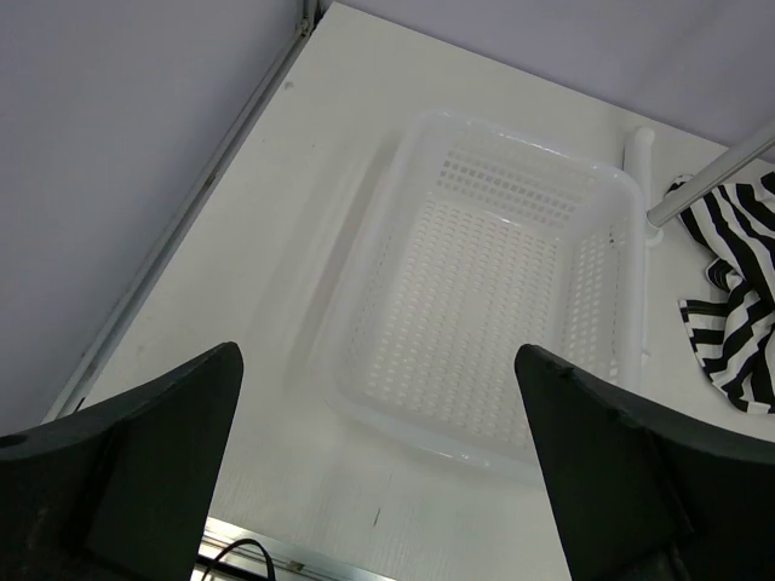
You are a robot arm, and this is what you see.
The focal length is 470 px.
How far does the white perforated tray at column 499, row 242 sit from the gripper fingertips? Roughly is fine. about 44 centimeters
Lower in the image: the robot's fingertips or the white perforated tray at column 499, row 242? the robot's fingertips
